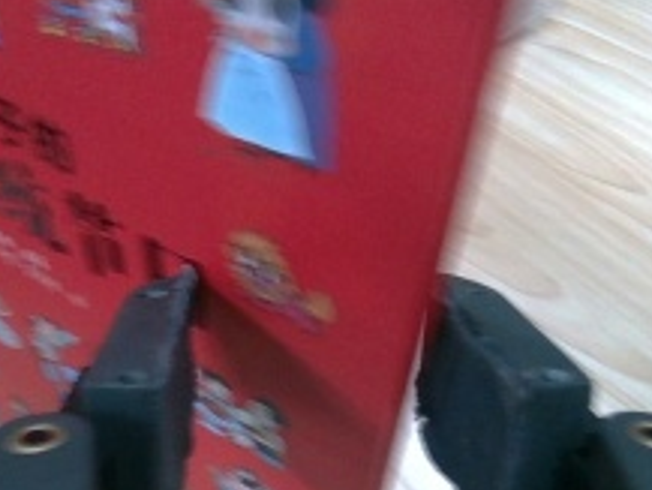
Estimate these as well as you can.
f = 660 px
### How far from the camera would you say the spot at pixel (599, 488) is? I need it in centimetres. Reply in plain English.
Measured from the camera, the spot at pixel (599, 488) is 6.6 cm away.

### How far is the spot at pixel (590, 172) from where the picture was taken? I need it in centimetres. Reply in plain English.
The spot at pixel (590, 172) lies at roughly 30.8 cm from the camera.

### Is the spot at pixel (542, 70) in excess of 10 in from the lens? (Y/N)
Y

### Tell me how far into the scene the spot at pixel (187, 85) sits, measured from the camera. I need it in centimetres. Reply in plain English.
The spot at pixel (187, 85) lies at roughly 7.8 cm from the camera.

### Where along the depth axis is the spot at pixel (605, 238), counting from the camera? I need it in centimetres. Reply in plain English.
The spot at pixel (605, 238) has a depth from the camera of 28.4 cm.

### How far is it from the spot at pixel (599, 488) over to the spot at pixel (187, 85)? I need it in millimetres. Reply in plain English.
The Euclidean distance from the spot at pixel (599, 488) to the spot at pixel (187, 85) measures 63 mm.

